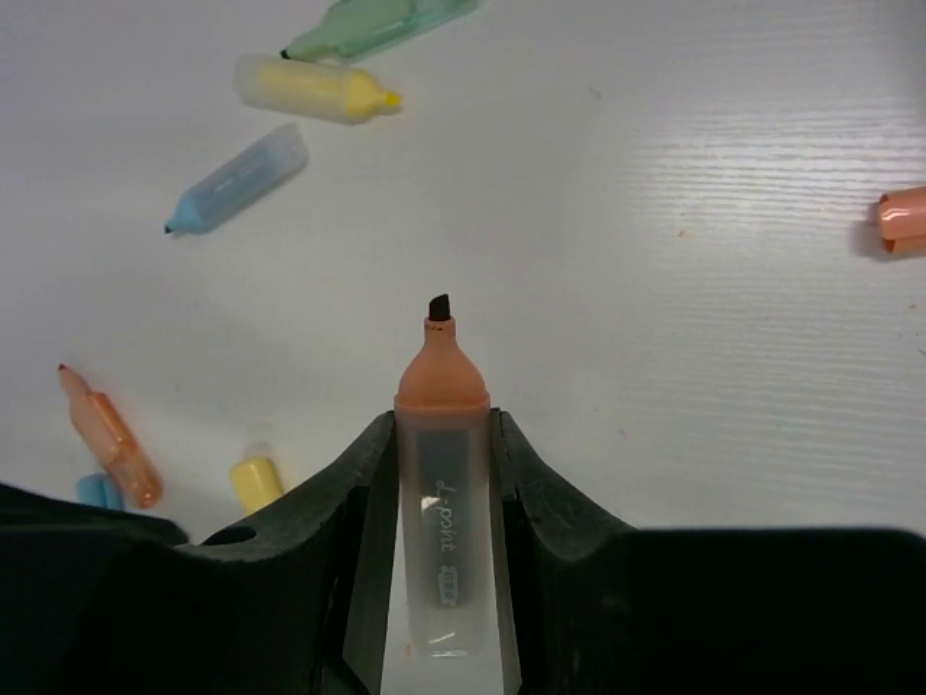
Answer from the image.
closer one (the orange-tipped marker seen at (102, 427), the highlighter seen at (442, 398))	highlighter
depth of the orange cap seen at (902, 209) (mm)	209
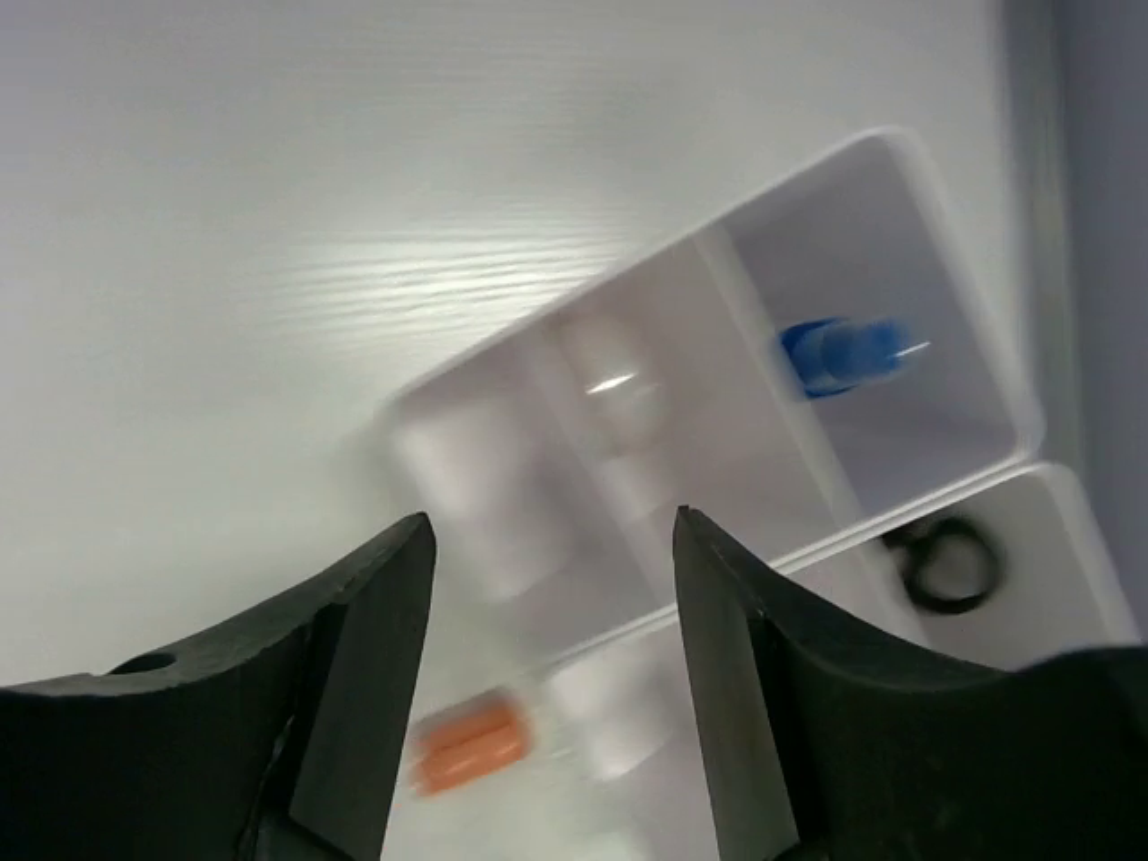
depth of the small blue-capped bottle (mm)	193
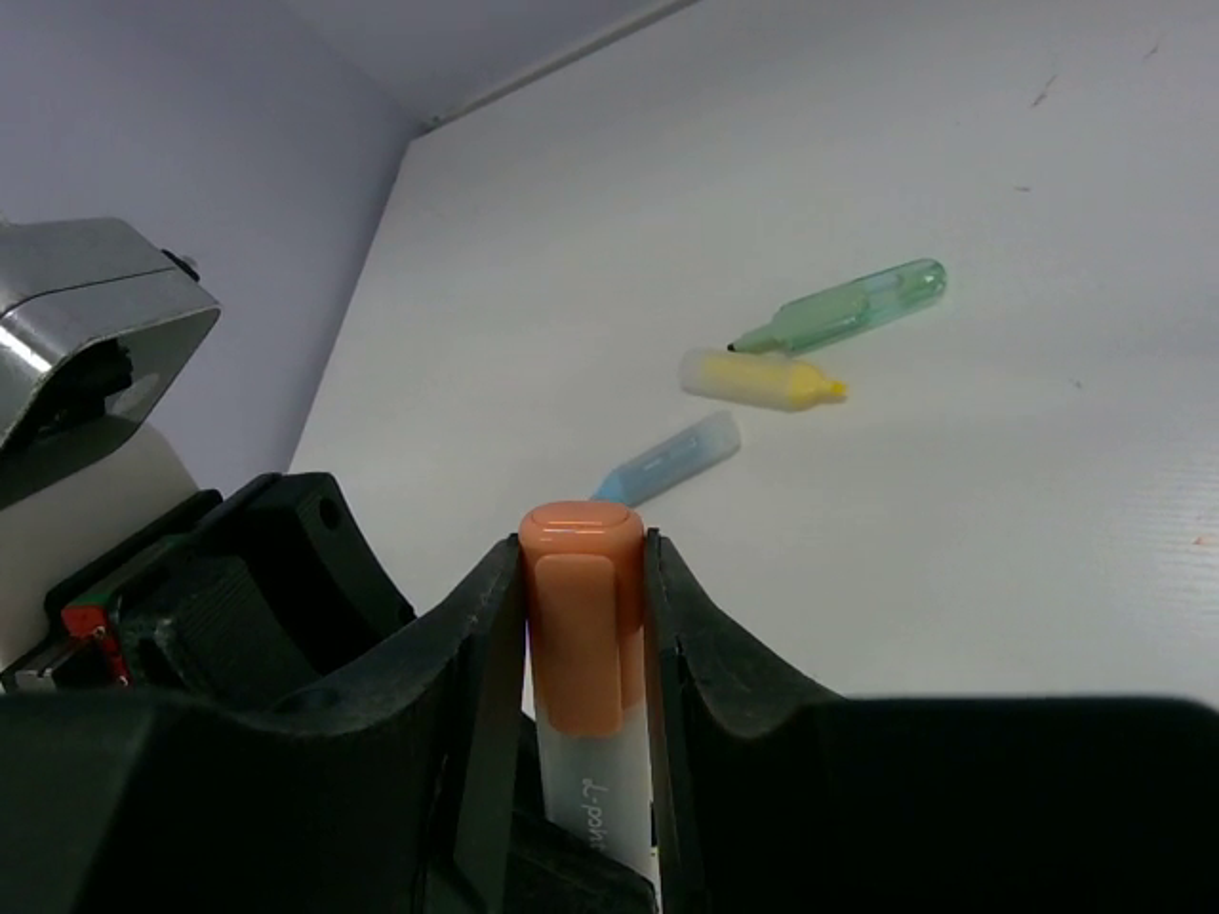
depth of the green pen (mm)	372
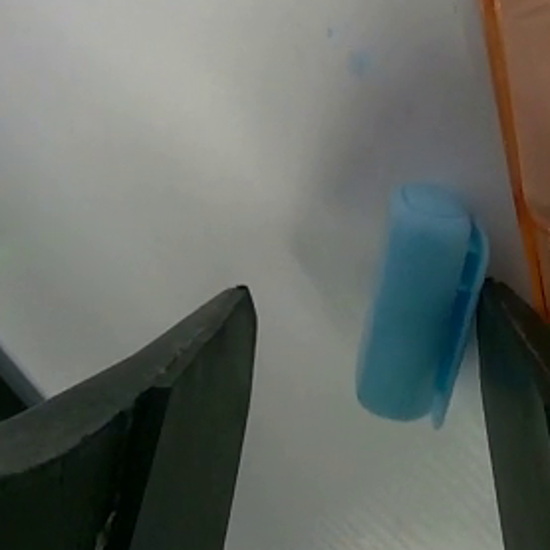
depth of the blue cap (mm)	144
